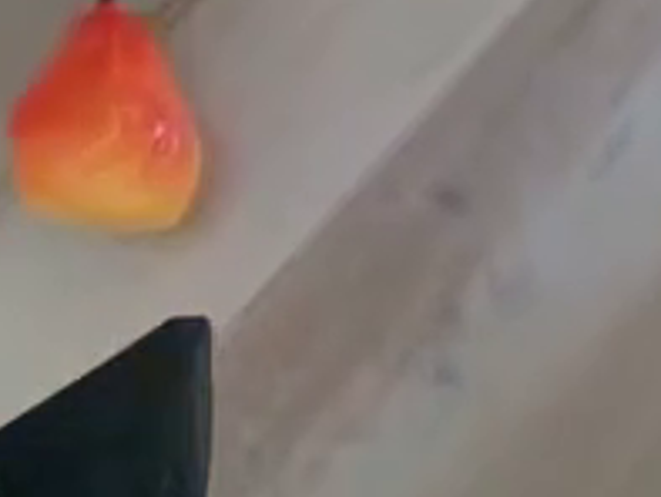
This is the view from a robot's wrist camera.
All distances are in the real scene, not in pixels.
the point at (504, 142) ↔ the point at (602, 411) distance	4.8cm
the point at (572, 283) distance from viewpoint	18.3cm
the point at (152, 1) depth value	19.3cm
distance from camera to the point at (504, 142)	18.6cm
